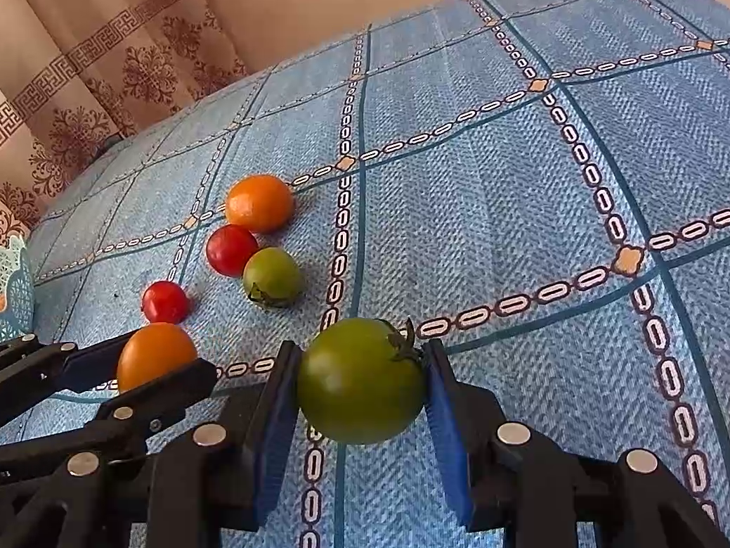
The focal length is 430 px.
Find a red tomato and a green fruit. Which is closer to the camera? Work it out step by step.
Red tomato: at (230, 245), depth ~ 22.4 cm
Green fruit: at (363, 388), depth ~ 10.0 cm
Compare the depths: 10.0 < 22.4
Closer: green fruit
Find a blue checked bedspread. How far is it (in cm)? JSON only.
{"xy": [644, 226], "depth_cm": 14.2}
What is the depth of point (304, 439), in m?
0.154
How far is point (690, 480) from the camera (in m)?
0.082
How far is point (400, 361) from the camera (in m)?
0.103
